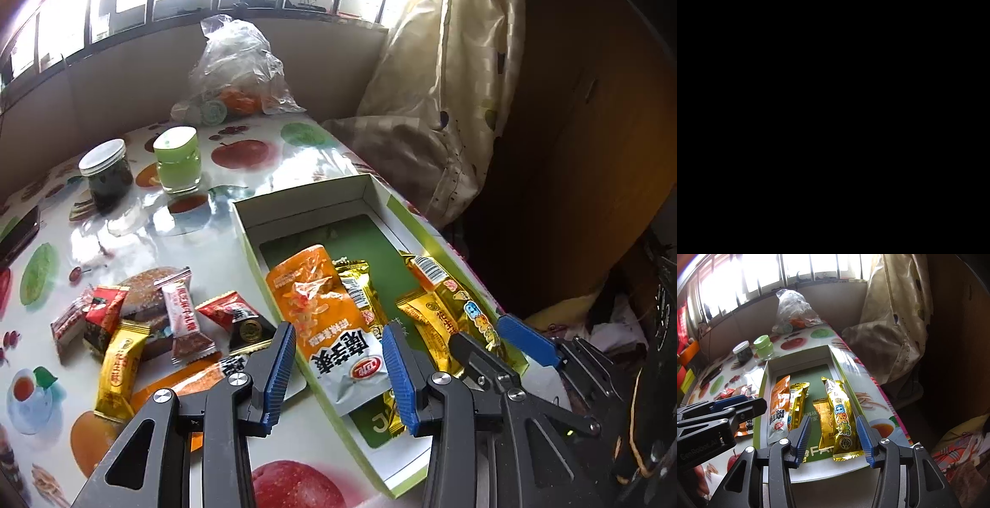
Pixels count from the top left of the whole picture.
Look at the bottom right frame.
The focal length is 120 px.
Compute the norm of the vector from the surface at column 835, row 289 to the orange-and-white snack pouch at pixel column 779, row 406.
Roughly 24.8 inches in a straight line.
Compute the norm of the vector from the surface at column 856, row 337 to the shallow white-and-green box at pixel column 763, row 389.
Roughly 19.8 inches in a straight line.
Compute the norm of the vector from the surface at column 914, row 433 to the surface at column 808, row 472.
Roughly 28.2 inches in a straight line.
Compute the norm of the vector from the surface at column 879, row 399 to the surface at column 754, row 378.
Roughly 11.7 inches in a straight line.
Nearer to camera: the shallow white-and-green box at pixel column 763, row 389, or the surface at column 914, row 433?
The shallow white-and-green box at pixel column 763, row 389.
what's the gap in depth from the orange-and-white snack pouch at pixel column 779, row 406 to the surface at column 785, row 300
by 7.3 inches
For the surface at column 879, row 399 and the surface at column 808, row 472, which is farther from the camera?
That's the surface at column 879, row 399.
